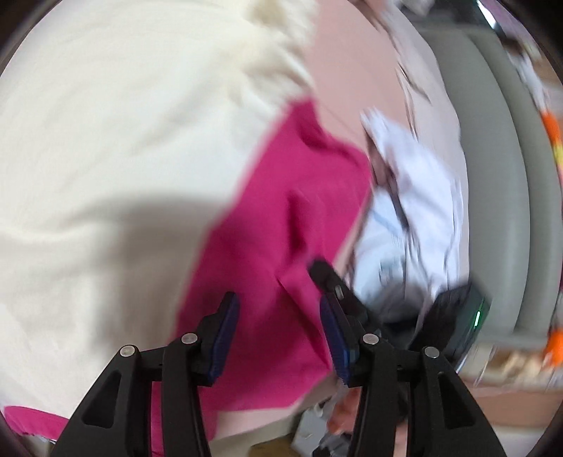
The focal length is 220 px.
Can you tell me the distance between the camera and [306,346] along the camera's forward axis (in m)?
0.151

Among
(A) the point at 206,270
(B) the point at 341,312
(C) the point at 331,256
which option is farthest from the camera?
(C) the point at 331,256

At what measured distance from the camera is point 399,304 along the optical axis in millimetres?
204

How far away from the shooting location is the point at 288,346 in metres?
0.145

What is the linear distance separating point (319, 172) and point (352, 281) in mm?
110

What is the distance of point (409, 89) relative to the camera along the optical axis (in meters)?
0.345

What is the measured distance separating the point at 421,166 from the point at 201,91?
0.782ft

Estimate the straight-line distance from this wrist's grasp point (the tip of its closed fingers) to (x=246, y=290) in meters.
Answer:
0.020

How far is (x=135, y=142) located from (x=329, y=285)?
0.155 meters

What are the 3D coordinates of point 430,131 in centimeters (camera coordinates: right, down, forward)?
(35.4, -25.3, 36.5)

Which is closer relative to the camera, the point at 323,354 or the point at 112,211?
the point at 112,211

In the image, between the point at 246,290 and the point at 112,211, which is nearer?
the point at 112,211

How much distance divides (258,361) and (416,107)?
21.61 inches

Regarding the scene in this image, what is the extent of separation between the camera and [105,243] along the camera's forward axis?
0.083m

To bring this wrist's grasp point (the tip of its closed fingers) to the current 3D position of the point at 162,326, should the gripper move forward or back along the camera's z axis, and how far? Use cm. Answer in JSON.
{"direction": "back", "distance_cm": 2.5}

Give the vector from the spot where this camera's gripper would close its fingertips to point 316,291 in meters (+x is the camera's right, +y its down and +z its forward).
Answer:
(0.029, 0.003, 0.025)

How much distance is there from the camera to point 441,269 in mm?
207

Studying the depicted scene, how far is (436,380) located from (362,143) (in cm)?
23.3

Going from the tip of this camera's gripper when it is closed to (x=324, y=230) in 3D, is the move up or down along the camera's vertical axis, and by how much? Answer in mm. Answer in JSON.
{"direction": "up", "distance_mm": 43}

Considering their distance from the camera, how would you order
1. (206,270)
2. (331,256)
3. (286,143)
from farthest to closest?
(331,256) > (286,143) > (206,270)

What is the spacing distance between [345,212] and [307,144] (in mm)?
68

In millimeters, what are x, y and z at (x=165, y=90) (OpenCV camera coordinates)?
(-63, -85, 89)

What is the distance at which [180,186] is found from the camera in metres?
0.106

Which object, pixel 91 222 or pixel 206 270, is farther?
pixel 206 270

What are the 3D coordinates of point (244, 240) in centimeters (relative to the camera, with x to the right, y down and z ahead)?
(-2.0, 0.0, 13.1)

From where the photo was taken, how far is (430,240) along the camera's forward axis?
20.8 centimetres

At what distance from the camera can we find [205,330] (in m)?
0.081
